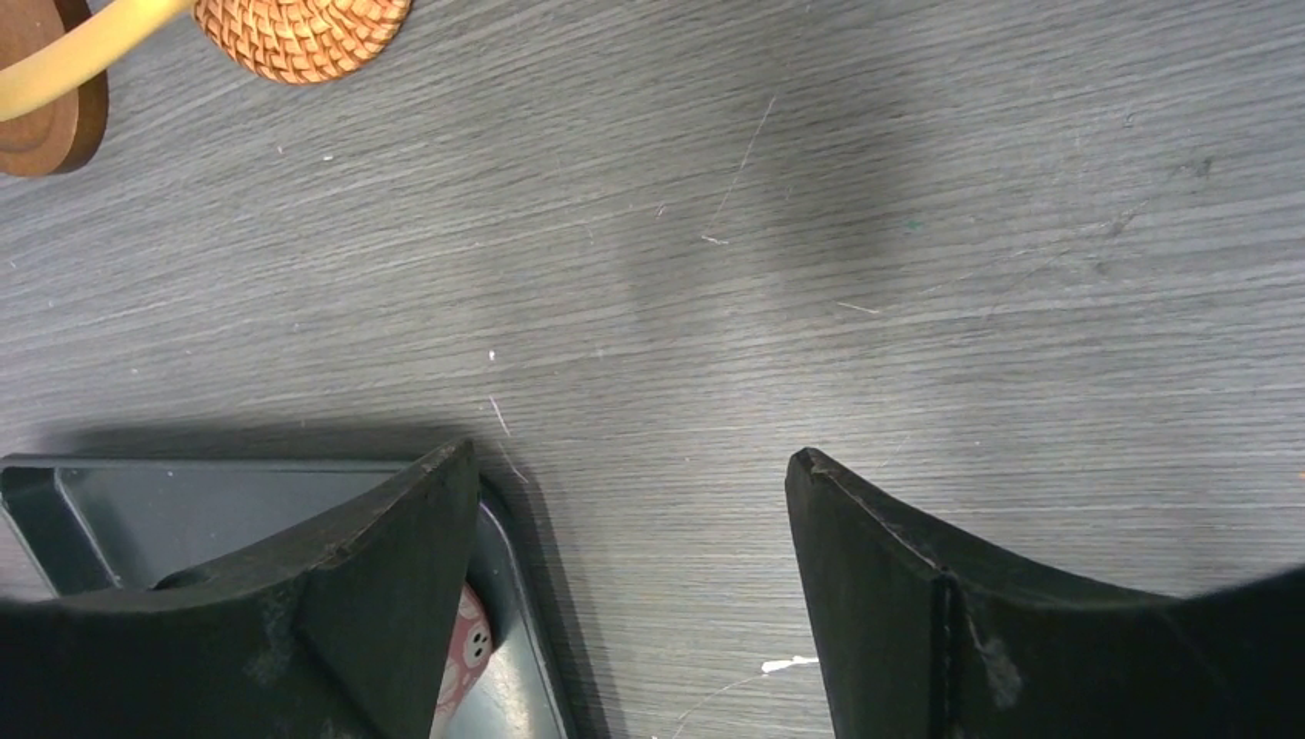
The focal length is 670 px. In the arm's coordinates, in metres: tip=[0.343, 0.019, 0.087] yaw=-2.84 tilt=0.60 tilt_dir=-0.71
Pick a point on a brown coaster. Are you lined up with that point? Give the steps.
Brown coaster: pixel (51, 137)
Going straight down, the gripper lands at: (714, 351)
Offset right in the picture ~ -0.273 m
Offset up in the picture ~ 0.063 m
Picture right, in the arm's axes = (cos(yaw), sin(yaw)) = (cos(-2.84), sin(-2.84)) = (-0.955, -0.297)
Picture up, in the arm's axes = (-sin(yaw), cos(yaw)) = (0.297, -0.955)
Move = offset right * picture right + offset up * picture up = -0.273 * (-0.955, -0.297) + 0.063 * (0.297, -0.955) = (0.279, 0.021) m
Target = tip + move = (0.343, 0.019) + (0.279, 0.021) = (0.622, 0.040) m
Distance to move = sqrt(0.279**2 + 0.021**2) = 0.280 m
Lined up (within 0.02 m)? 0.280 >= 0.02, so no
